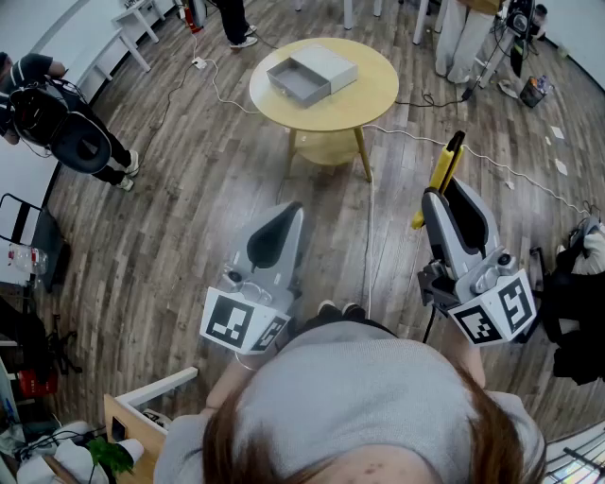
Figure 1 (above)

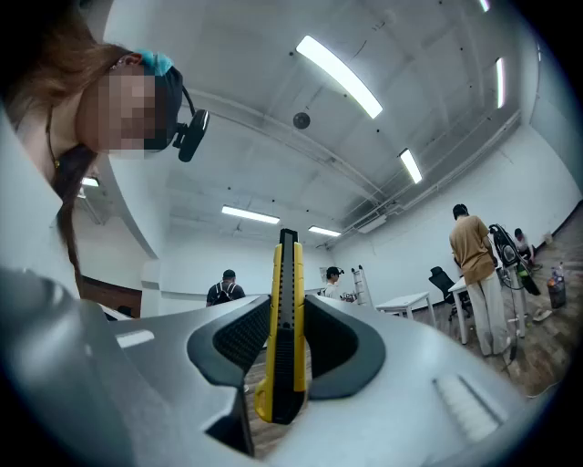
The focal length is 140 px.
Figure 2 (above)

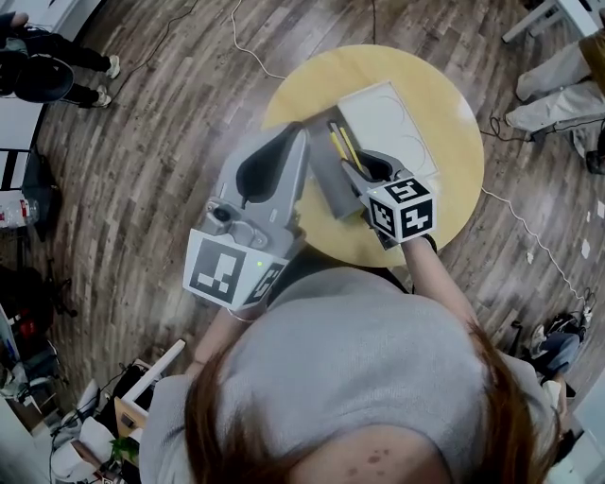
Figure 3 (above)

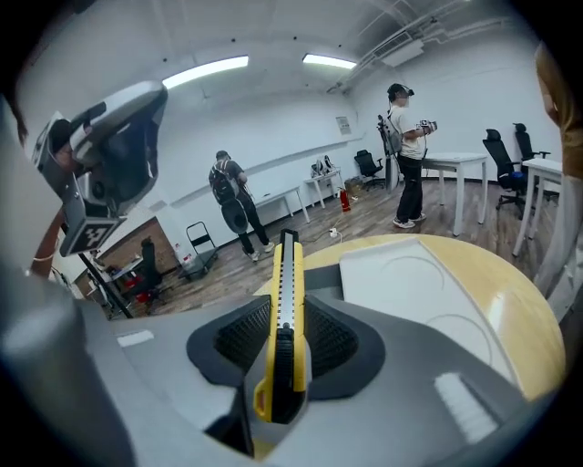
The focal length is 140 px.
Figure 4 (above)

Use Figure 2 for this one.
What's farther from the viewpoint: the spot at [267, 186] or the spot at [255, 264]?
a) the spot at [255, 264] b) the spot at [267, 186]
a)
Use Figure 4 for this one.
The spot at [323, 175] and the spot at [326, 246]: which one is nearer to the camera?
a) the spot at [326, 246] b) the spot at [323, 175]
a)
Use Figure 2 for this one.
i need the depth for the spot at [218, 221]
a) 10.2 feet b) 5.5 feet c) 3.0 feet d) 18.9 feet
a)
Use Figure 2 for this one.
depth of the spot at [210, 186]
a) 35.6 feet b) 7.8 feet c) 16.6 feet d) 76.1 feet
b)
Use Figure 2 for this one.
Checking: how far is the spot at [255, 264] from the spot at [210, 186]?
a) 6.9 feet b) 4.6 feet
a)
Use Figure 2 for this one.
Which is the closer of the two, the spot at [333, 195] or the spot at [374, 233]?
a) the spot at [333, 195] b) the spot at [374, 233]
a)
